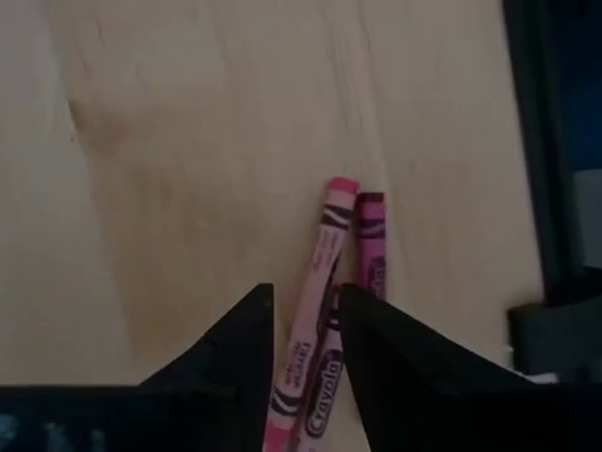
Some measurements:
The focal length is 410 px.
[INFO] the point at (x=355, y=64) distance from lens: 0.134 metres
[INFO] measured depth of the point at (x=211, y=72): 0.120 metres
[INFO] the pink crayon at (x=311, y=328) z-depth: 0.128 metres
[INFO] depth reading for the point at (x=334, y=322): 0.132 metres
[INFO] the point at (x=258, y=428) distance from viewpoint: 0.076 metres
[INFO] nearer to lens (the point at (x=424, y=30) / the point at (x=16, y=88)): The point at (x=16, y=88)
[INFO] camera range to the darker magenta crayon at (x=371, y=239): 0.133 metres
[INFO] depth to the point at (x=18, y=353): 0.109 metres
